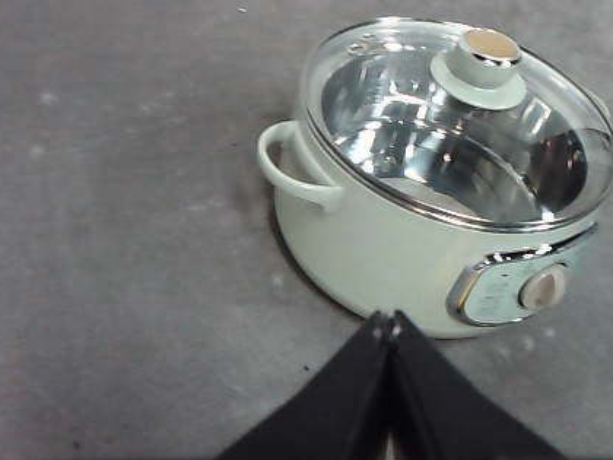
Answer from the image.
Along the viewing direction, how far away is the pot (centimeters)? Round it.
58
Is the pot more than 10 centimetres wide, edge to edge?
Yes.
